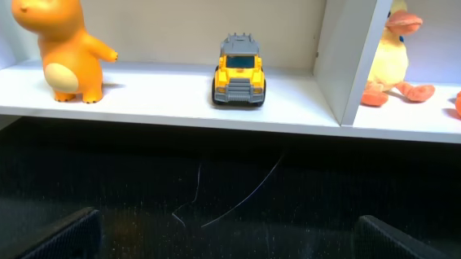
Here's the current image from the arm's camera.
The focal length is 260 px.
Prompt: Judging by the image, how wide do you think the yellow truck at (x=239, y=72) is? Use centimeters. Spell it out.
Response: Five centimetres.

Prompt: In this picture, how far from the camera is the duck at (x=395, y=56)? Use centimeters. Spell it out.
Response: Thirty-two centimetres.

